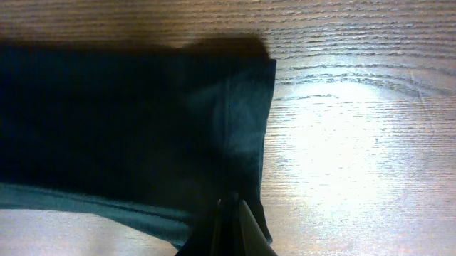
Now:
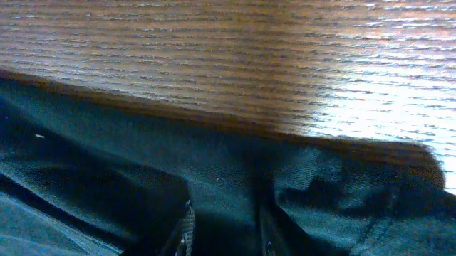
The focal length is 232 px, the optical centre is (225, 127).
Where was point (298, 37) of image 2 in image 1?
out of view
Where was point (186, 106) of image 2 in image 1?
[96, 38]
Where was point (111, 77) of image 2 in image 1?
[35, 22]
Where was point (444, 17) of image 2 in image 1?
out of view
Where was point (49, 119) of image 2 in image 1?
out of view
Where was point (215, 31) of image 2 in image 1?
out of view
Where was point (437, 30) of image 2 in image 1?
out of view
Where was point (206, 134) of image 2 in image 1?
[116, 57]
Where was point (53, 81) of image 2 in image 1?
out of view
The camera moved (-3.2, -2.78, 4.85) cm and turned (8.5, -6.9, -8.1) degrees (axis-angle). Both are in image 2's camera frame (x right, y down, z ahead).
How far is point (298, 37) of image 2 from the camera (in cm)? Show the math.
In image 1: out of view, so can't triangulate
Depth by eye ≈ 6.5 cm
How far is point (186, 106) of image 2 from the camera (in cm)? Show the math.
In image 1: (96, 38)
Lens distortion: small
Without the rotation = (96, 38) rotated by (-8.5, 6.9, 8.1) degrees = (145, 66)
Shift in x = 145 - 186 = -41 px
Pixels from centre = 145 - 225 = -80 px
Depth = (focal length · move right - pixels from centre · move ahead) / shift = (232 · (-3.2) - (-80) · 4.85) / (-41) = (-742.4 - (-388)) / (-41) = -354.4 / (-41) = 8.6 cm
